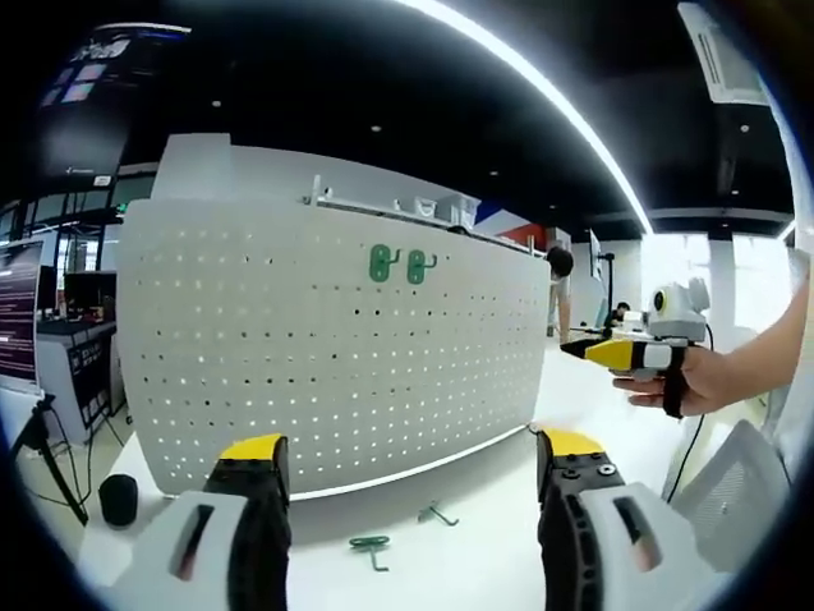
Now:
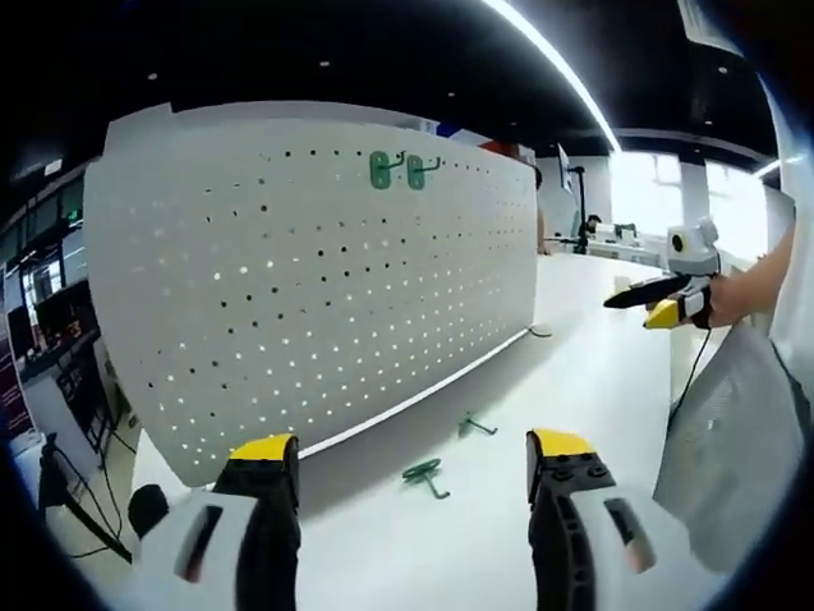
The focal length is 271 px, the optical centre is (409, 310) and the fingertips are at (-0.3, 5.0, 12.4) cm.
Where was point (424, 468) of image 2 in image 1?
[371, 542]
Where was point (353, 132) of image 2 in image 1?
[360, 223]
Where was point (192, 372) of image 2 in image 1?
[187, 404]
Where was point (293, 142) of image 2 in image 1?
[304, 226]
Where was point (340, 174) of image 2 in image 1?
[341, 263]
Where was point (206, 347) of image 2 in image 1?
[204, 388]
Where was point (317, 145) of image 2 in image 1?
[324, 232]
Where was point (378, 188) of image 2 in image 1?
[376, 281]
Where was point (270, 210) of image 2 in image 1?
[277, 286]
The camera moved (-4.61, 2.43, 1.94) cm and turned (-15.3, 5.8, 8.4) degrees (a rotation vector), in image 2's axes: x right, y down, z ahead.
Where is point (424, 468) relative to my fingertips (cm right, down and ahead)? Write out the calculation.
In image 1: (371, 542)
Lens distortion: noticeable, but triangulation still works here
Without the rotation = (371, 542) rotated by (15.3, -5.8, -8.4) degrees = (376, 444)
Disparity in x = 376 - 424 = -48 px
Pixels from centre = 376 - 409 = -33 px
Depth = (focal length * move right - pixels from centre * move ahead) / disparity = (271 * (-4.61) - (-33) * 1.94) / (-48) = (-1249.31 - (-64.02)) / (-48) = -1185.29 / (-48) = 24.7 cm
Right of the camera ≈ 1.5 cm
Down from the camera ≈ 16.5 cm
Offset = (right, down, depth) - fingertips = (1.5, 16.5, 24.7) - (-0.3, 5.0, 12.4) = (1.8, 11.5, 12.3) cm
Between the fingers? no
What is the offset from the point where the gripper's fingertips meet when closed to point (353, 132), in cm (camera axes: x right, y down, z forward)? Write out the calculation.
In image 1: (360, 223)
Lens distortion: too large to triangulate
Depth ≈ 23.6 cm
Right of the camera ≈ -6.0 cm
Down from the camera ≈ -18.7 cm
Offset = (right, down, depth) - fingertips = (-6.0, -18.7, 23.6) - (-0.3, 5.0, 12.4) = (-5.7, -23.7, 11.2) cm
Between the fingers? no
